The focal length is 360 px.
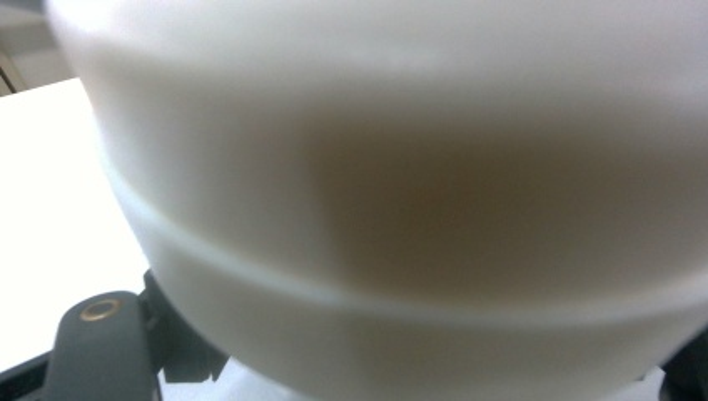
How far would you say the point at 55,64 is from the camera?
1104mm

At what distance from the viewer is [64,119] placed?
245 mm

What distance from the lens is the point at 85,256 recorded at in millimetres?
151

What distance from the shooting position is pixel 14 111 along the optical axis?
257 millimetres

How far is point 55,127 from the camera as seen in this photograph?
0.775 ft

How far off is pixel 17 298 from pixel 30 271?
0.51 inches

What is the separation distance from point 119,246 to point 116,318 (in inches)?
4.48

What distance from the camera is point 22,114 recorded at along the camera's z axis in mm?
252

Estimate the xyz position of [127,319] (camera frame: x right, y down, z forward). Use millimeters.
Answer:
(-38, 20, 61)

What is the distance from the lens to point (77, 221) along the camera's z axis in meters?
0.17

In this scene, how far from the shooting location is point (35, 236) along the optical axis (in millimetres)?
156

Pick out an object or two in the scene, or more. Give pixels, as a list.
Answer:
- white container (401,208)

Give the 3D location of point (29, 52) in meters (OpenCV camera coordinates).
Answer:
(-0.941, -0.429, 1.043)
